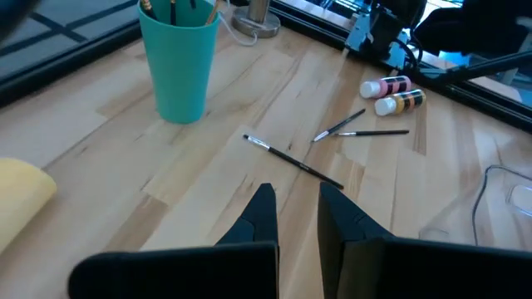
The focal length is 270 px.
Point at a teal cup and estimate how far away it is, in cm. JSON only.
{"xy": [179, 45], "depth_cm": 25.2}
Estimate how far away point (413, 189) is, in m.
0.36
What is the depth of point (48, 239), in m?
0.22
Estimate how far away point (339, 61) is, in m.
0.54
